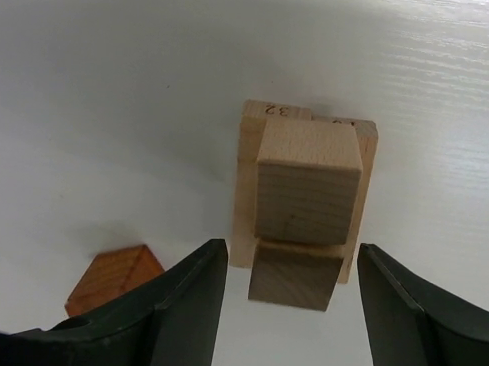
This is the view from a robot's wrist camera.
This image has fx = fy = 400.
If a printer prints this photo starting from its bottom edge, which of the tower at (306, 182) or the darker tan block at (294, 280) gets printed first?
the darker tan block
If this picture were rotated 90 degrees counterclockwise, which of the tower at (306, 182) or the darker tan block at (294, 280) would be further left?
the tower
